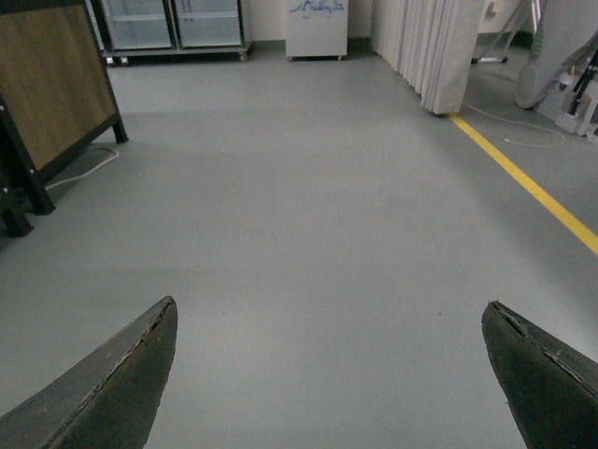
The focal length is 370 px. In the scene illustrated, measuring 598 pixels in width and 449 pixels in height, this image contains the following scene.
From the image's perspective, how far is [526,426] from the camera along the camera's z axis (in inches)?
3.28

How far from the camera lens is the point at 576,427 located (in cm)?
7.0

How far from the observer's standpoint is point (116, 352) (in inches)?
2.96

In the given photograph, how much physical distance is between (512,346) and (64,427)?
0.301 ft

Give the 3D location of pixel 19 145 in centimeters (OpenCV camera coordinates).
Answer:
(-88.3, -26.3, 116.1)

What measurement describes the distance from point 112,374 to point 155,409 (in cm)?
2.3

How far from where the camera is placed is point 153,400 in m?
0.09

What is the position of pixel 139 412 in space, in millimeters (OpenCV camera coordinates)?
(-35, 40, 80)

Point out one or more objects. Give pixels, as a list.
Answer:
- white curtain (429, 47)
- wooden-panelled stand (47, 84)

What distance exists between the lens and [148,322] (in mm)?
85

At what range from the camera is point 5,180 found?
1096mm

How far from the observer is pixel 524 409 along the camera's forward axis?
0.08 meters

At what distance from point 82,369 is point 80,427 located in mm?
12

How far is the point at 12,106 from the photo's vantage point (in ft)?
3.78
